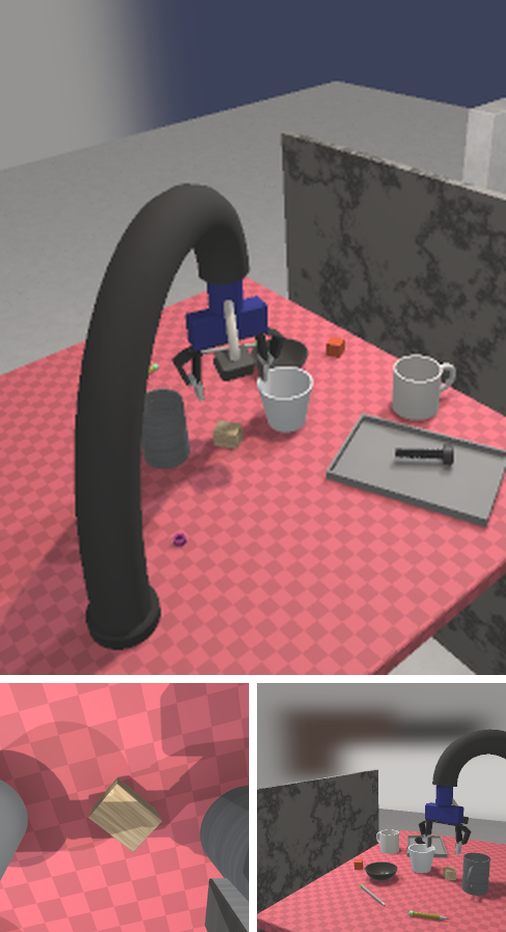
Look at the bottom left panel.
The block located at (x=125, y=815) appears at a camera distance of 147 millimetres.
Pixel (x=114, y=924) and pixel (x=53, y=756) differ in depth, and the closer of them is pixel (x=53, y=756).
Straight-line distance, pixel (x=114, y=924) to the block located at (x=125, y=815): 117 millimetres.
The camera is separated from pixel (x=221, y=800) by 169 millimetres.
